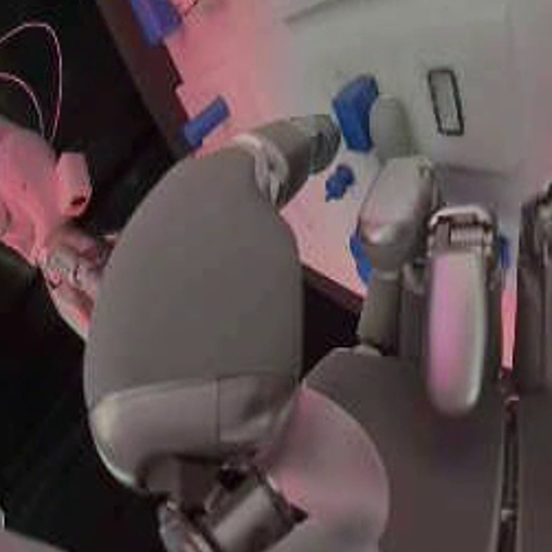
**Question:** Range to point (x=449, y=128), in inches? Roughly is fine. Spell it out.
**Answer:** Four inches.

**Question:** Range to point (x=267, y=27), in inches? Roughly is fine. Spell it out.
**Answer:** Five inches.

**Question:** Range to point (x=344, y=207), in inches? Roughly is fine. Spell it out.
**Answer:** Eight inches.

**Question:** Range to point (x=286, y=7), in inches? Roughly is fine. Spell it out.
**Answer:** Four inches.

**Question:** Range to point (x=454, y=60), in inches? Roughly is fine. Spell it out.
**Answer:** Three inches.

**Question:** Range to point (x=300, y=97), in inches? Roughly is fine. Spell it out.
**Answer:** Six inches.

**Question:** Can you estimate how far point (x=449, y=128) is from point (x=267, y=27), in inches? Roughly is fine. Spell it out.
**Answer:** Four inches.

